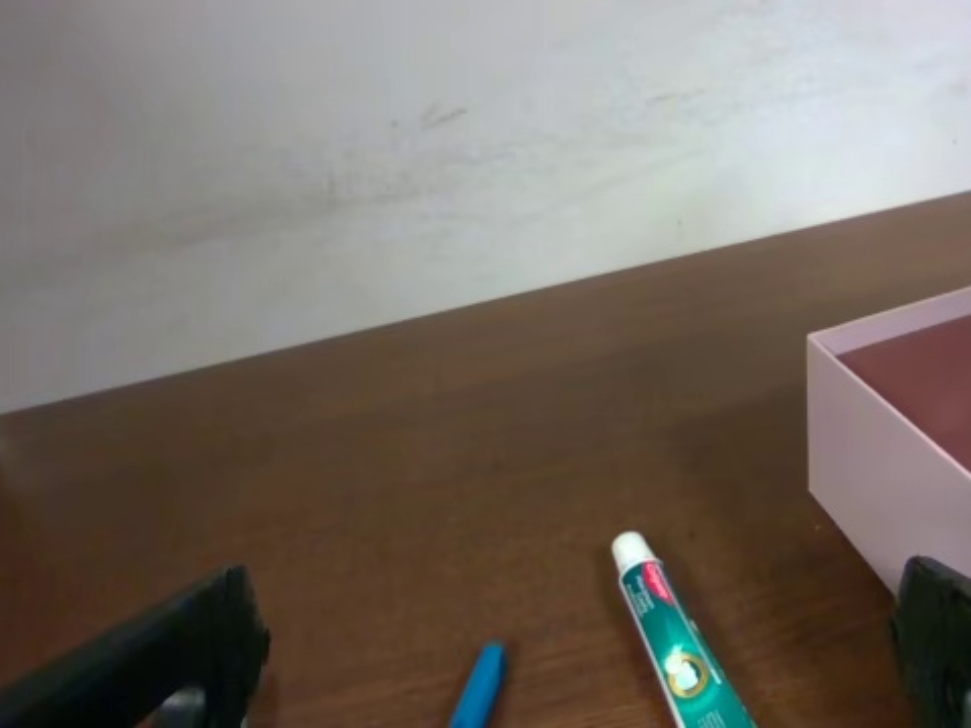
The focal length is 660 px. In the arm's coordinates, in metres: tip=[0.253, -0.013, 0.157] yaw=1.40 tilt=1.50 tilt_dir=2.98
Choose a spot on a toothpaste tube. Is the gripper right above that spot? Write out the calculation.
Toothpaste tube: pixel (680, 648)
Going straight down, the gripper lands: below the picture
Error right in the picture ≈ 0.011 m
Error up in the picture ≈ 0.097 m
Picture right, in the arm's axes = (cos(yaw), sin(yaw)) = (cos(1.40), sin(1.40)) = (0.170, 0.985)
Picture up, in the arm's axes = (-sin(yaw), cos(yaw)) = (-0.985, 0.170)
Move = error right · picture right + error up · picture up = 0.011 · (0.170, 0.985) + 0.097 · (-0.985, 0.170) = (-0.094, 0.027) m
New position = tip + move = (0.253, -0.013) + (-0.094, 0.027) = (0.159, 0.014) m
Distance to move = √((-0.094)² + 0.027²) = 0.098 m
Lined up (within 0.02 m)? 0.098 ≥ 0.02, so no
